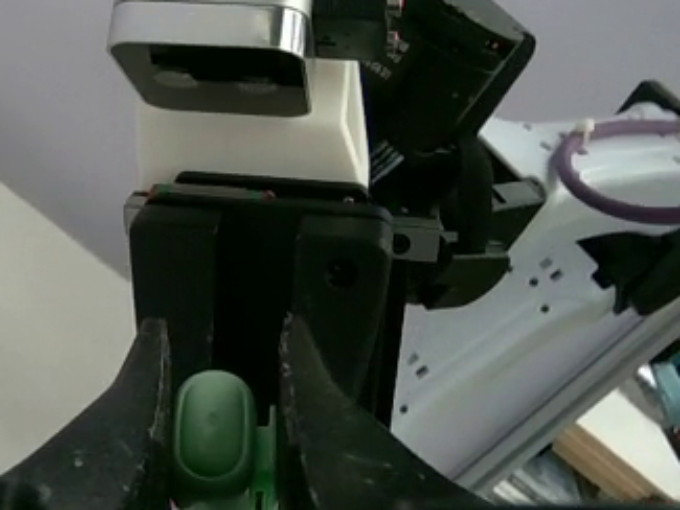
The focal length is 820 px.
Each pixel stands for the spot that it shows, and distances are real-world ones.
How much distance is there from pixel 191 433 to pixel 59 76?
73.3 cm

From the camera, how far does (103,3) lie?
0.755 meters

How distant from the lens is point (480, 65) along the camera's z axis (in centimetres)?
25.4

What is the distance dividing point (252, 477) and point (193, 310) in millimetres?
67

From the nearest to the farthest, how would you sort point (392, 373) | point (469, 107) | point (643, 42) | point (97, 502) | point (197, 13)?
point (97, 502) < point (197, 13) < point (392, 373) < point (469, 107) < point (643, 42)

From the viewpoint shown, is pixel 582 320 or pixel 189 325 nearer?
pixel 189 325

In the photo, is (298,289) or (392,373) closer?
(298,289)

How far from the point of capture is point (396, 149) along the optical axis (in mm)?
269

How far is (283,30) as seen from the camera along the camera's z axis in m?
0.161

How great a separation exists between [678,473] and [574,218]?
40.41 inches

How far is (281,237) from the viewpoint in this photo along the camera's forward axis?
7.67 inches

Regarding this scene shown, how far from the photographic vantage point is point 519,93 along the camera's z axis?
0.748 meters

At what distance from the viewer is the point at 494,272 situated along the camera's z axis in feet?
1.113

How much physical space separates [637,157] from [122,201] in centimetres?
54.5

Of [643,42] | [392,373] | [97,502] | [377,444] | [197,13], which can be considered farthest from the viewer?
[643,42]

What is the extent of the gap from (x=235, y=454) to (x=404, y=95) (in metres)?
0.156

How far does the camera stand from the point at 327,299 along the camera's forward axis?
0.617 ft

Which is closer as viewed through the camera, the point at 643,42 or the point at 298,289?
the point at 298,289

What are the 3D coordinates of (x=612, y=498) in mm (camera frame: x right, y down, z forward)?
(368, 333, 1179)

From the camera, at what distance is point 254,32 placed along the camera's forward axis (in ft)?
0.525

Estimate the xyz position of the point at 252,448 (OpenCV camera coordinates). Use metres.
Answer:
(-0.014, 0.030, 0.129)

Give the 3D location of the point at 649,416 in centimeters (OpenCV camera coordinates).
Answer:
(51.1, 27.0, 144.2)

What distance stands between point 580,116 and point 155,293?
635mm
